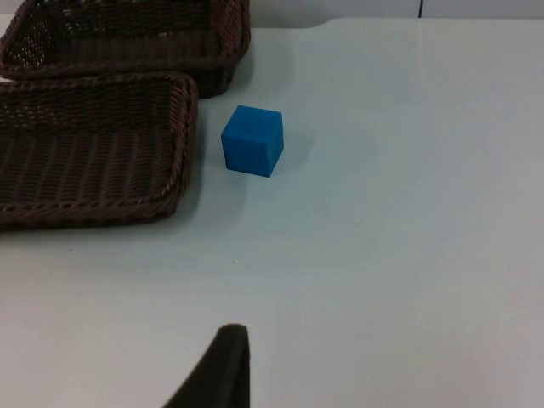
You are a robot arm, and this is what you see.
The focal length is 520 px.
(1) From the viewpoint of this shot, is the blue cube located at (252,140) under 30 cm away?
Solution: nope
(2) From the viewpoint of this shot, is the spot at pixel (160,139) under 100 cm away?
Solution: yep
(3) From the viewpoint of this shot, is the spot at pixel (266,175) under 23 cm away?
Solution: nope
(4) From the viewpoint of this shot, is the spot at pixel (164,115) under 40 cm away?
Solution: nope
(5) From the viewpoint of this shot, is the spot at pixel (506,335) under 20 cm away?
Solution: nope
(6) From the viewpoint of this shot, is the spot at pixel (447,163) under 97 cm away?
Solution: yep
